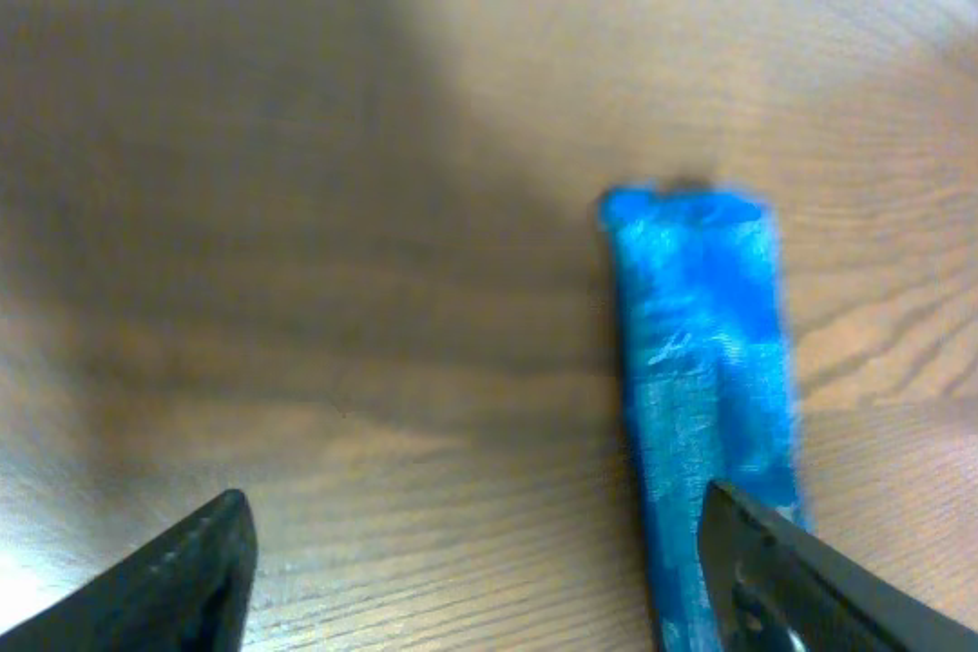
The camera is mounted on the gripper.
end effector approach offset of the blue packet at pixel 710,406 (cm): 8.8
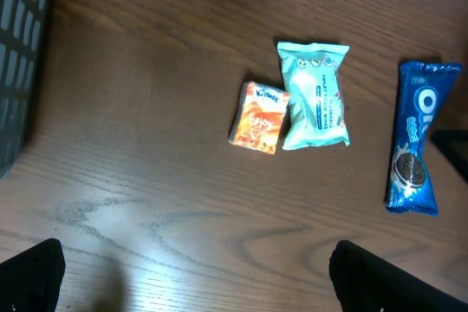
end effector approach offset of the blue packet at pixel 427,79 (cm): 29.6
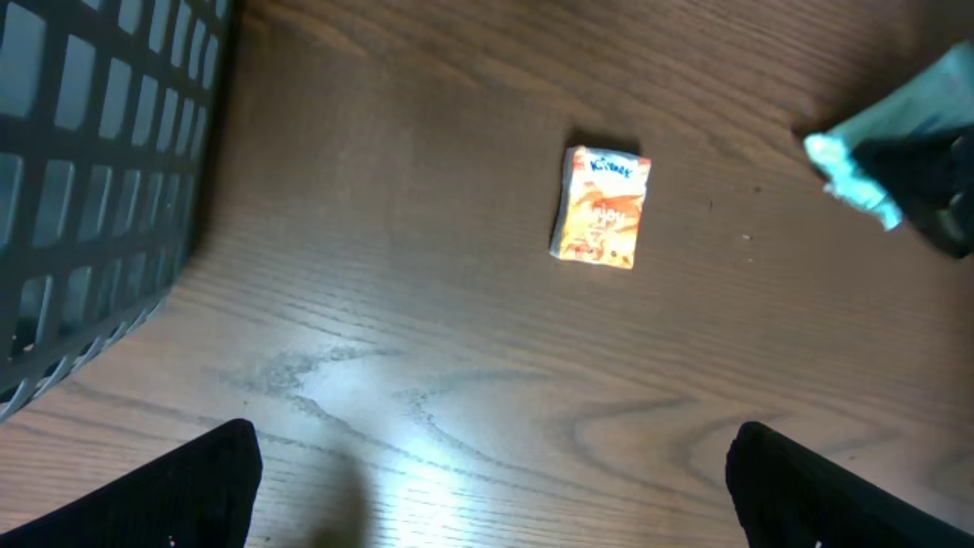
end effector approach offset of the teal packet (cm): 27.0
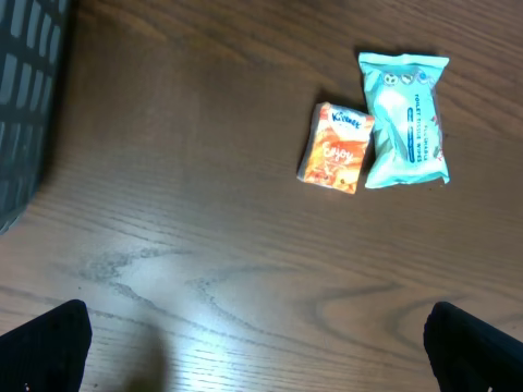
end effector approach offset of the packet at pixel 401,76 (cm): 25.9
